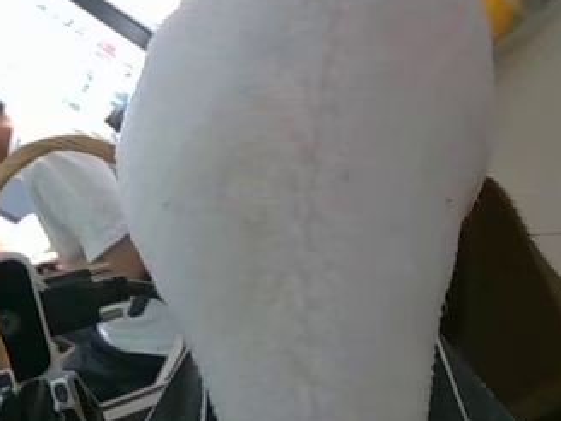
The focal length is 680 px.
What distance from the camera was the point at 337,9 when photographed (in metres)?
0.063

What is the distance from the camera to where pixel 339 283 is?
2.36 inches

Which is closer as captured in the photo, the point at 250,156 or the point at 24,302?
the point at 250,156

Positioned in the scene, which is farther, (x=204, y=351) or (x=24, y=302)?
(x=24, y=302)

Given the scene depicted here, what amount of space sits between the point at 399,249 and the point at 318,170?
11 mm

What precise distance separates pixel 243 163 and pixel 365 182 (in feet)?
0.037

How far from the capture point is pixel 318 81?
62 mm

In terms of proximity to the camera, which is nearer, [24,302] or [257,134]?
[257,134]

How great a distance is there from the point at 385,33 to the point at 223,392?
3.7cm

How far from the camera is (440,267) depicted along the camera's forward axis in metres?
0.068

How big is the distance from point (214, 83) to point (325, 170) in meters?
0.014

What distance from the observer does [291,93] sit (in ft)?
0.203

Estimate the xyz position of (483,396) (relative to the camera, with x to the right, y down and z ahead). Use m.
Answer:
(0.021, 0.020, 0.072)

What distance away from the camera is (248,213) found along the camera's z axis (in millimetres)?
60

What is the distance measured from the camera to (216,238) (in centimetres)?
6.1

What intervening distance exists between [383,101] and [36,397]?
11.9cm

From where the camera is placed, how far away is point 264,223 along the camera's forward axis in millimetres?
60

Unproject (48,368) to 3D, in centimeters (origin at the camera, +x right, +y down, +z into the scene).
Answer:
(-7.4, 5.0, 20.9)

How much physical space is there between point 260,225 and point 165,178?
1.1cm

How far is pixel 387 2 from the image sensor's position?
0.065 metres

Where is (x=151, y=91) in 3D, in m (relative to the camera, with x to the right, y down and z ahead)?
(-0.013, -0.012, 0.069)
